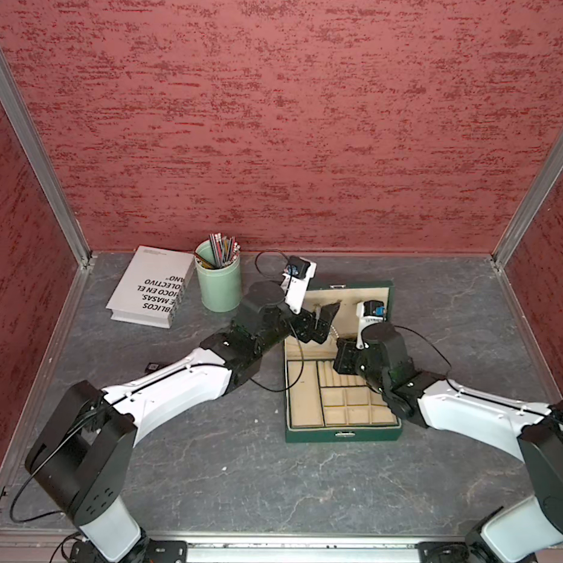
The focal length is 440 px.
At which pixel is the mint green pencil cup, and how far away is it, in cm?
(226, 292), 104.0 cm
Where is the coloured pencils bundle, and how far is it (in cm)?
(224, 250), 104.2 cm
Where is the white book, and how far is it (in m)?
(150, 290), 1.093 m
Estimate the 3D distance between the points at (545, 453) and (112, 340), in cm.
90.5
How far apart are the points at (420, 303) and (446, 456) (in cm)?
39.7
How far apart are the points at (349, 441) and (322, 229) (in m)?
0.574
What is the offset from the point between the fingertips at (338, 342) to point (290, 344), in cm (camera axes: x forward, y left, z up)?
4.2, 9.9, -0.7
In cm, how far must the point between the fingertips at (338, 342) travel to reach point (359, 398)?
12.3
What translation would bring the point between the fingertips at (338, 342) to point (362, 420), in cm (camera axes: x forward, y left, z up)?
-5.4, -3.9, -14.8
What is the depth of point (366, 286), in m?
0.889
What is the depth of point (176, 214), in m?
1.168
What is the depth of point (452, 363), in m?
1.018
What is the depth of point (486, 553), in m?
0.657
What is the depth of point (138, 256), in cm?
116.9
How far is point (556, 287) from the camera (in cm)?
104.2
